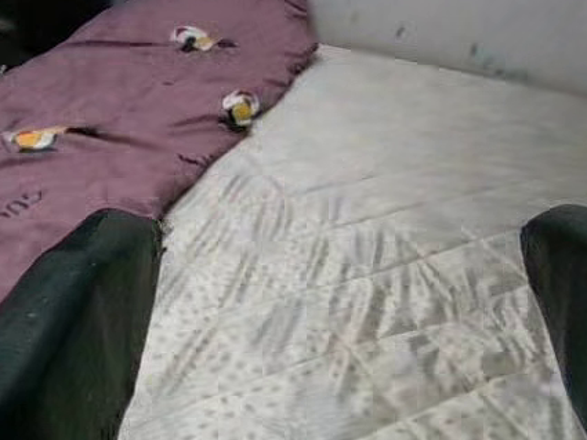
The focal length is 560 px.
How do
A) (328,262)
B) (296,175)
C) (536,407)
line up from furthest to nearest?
1. (296,175)
2. (328,262)
3. (536,407)

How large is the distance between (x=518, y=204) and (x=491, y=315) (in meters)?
0.269

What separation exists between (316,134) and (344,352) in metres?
0.479

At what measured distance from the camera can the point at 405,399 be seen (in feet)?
1.752

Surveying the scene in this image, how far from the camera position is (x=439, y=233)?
76.1 cm

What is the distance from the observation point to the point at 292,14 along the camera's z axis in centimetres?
125.9

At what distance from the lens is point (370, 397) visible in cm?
53.2

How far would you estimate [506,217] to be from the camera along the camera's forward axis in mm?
811

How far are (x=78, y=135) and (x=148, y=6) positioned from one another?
1.745 feet

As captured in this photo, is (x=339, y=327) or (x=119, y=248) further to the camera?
(x=339, y=327)

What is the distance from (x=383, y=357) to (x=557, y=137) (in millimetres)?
708

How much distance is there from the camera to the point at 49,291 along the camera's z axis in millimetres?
69

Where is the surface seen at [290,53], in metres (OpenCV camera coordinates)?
(-0.005, -0.352, 1.170)

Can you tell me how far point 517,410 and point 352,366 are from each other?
6.28 inches

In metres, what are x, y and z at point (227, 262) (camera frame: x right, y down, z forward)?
(-0.077, 0.050, 0.667)

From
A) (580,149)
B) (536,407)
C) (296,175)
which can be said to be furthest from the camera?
(580,149)

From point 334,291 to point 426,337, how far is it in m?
0.112

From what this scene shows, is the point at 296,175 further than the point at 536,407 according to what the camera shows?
Yes

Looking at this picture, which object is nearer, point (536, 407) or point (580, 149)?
point (536, 407)

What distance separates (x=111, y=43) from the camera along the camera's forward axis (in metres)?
1.123

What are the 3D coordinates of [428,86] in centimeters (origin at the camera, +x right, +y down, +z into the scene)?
(29.6, -29.2, 120.7)

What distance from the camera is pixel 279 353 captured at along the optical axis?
1.853 ft

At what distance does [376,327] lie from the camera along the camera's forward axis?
60.8cm
